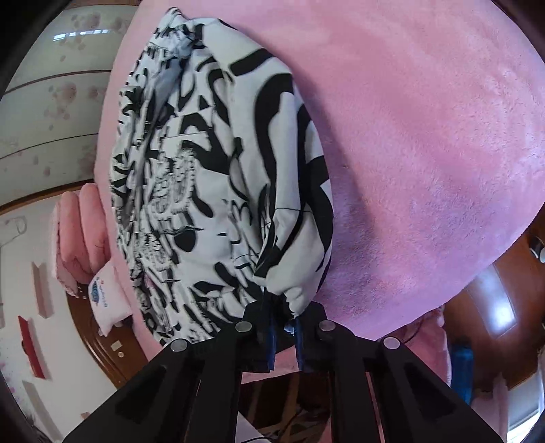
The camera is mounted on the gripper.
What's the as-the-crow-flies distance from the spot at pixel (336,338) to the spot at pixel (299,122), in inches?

Best guess: 3.8 inches.

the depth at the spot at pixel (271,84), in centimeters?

I'd estimate 8.9 centimeters.

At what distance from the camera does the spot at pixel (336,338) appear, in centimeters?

6.9 centimeters from the camera.

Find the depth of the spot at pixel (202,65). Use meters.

Depth: 0.150 meters.

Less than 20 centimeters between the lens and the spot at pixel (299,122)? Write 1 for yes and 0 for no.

1

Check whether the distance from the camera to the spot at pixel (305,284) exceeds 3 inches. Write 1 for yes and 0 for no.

1

